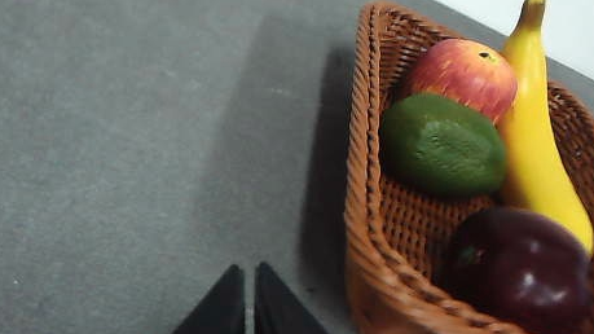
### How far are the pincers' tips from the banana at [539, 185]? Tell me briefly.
29.1 cm.

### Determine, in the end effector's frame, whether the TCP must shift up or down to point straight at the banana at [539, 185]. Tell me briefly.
It's down in the gripper's frame.

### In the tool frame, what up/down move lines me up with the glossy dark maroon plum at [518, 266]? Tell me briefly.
The gripper should go 7.4 cm down.

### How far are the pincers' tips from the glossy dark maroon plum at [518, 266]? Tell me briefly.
18.6 cm.

